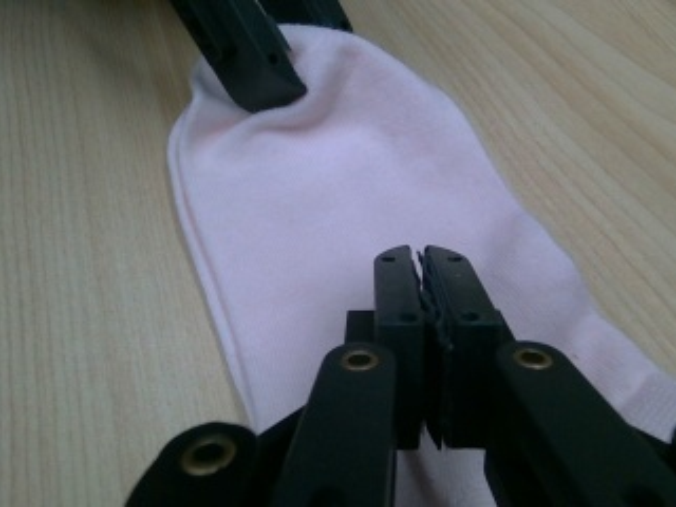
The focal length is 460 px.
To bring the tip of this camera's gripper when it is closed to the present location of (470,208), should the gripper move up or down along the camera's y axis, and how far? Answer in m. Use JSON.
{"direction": "up", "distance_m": 0.018}

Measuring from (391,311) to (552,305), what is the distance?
0.048 meters

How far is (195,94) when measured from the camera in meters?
0.152

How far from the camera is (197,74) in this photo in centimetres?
15.6

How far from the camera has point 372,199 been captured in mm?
115

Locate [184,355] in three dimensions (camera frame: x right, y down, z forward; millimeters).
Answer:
(-36, 24, 112)

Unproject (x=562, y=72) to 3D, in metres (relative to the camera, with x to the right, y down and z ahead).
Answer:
(0.080, -0.064, 0.156)

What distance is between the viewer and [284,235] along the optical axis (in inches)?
4.65

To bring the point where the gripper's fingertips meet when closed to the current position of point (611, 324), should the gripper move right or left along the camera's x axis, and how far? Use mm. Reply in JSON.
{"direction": "right", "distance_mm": 49}

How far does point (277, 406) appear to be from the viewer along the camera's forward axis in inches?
3.90

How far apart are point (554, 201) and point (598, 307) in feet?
0.112

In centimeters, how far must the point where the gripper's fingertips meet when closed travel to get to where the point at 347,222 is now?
2.1

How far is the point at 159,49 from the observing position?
0.169 meters

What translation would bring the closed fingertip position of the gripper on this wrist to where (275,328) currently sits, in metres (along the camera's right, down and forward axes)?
(-0.034, 0.012, 0.003)

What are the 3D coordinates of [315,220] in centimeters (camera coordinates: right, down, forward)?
(-0.5, -0.8, 11.4)

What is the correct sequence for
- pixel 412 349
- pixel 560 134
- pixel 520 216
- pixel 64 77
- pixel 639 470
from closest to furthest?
pixel 639 470 → pixel 412 349 → pixel 520 216 → pixel 560 134 → pixel 64 77

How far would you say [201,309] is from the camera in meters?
0.118

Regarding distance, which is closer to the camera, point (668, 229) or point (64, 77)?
point (668, 229)

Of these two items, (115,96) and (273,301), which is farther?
(115,96)

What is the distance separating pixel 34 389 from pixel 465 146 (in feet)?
0.394

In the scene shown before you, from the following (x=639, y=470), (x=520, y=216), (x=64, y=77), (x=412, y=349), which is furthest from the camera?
(x=64, y=77)

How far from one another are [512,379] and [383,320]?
0.020 meters

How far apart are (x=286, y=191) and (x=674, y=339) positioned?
4.12 inches

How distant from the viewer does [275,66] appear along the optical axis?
12.0 cm

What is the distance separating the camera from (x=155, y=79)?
6.33 inches

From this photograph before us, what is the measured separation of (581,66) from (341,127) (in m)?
0.098

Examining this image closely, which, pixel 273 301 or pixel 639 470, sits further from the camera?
pixel 273 301
